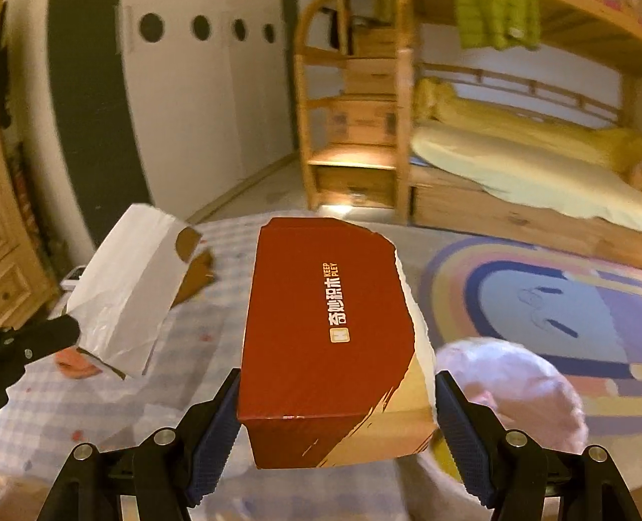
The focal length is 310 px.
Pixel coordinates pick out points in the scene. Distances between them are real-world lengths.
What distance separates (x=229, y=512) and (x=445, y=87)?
92.05 inches

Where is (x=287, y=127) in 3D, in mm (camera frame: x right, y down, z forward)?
(-283, -1095, 2361)

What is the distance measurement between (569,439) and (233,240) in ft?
1.84

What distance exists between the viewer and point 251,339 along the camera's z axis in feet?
0.38

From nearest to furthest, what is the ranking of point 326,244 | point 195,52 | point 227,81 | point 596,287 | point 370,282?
point 370,282 < point 326,244 < point 596,287 < point 195,52 < point 227,81

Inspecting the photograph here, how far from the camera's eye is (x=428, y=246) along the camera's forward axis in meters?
1.19

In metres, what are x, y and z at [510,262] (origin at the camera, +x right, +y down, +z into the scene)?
(0.740, -0.011, 1.054)

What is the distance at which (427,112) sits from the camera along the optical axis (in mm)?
1742

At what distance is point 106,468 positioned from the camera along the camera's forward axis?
0.05 m

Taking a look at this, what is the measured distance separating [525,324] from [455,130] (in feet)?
3.78

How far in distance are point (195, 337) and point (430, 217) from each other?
1.20 metres

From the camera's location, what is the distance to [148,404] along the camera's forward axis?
0.22 meters

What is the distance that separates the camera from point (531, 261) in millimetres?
1050

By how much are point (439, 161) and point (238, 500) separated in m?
1.24

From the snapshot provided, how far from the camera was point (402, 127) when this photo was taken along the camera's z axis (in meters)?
1.14

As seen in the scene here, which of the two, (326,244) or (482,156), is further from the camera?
(482,156)

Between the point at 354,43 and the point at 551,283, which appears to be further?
the point at 354,43

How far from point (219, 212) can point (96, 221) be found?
779 millimetres

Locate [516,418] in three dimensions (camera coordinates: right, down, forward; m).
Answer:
(0.342, 0.268, 0.408)

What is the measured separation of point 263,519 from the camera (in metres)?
0.13

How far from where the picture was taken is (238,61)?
161.1cm

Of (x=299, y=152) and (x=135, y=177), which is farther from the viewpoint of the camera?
(x=299, y=152)

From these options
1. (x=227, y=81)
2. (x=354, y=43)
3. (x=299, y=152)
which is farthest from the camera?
(x=299, y=152)
